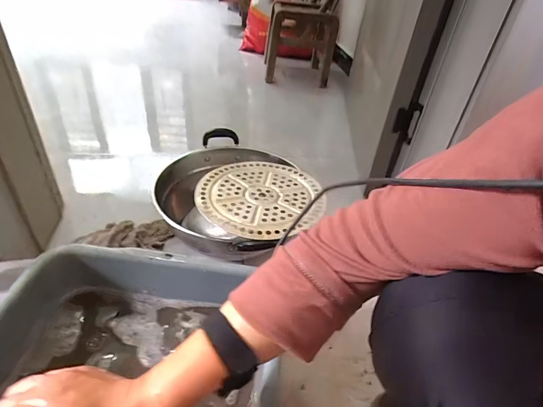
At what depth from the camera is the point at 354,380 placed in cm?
55.8

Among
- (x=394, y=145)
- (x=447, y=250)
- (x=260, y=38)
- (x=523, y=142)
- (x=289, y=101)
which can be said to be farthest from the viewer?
(x=260, y=38)

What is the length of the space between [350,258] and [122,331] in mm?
392

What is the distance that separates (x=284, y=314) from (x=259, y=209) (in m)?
0.349

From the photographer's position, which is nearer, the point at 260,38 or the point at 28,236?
the point at 28,236

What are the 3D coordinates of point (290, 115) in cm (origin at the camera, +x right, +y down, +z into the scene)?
(8.2, -38.4, 149.7)

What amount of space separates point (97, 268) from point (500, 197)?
542mm

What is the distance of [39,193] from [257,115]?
87.6cm

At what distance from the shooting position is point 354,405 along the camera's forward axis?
528 mm

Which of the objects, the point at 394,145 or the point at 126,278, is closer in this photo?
the point at 126,278

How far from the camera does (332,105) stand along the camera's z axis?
162.0 centimetres

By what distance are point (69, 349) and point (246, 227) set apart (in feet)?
1.007

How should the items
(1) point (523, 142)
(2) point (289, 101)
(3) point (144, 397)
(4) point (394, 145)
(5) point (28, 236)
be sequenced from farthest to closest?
(2) point (289, 101) → (4) point (394, 145) → (5) point (28, 236) → (3) point (144, 397) → (1) point (523, 142)

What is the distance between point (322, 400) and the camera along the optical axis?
52.9cm

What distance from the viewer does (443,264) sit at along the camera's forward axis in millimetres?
235

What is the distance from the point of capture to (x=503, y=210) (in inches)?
7.75

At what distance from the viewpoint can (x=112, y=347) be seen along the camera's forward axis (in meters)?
0.489

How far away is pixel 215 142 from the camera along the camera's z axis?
866mm

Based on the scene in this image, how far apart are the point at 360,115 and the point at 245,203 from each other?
0.578 m

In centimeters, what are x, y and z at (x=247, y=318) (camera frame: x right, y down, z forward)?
(-2.1, 10.0, 30.2)

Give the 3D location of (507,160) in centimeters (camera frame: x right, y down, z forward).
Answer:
(13.4, -2.5, 19.5)

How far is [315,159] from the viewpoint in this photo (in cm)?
116.2

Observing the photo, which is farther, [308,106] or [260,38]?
[260,38]
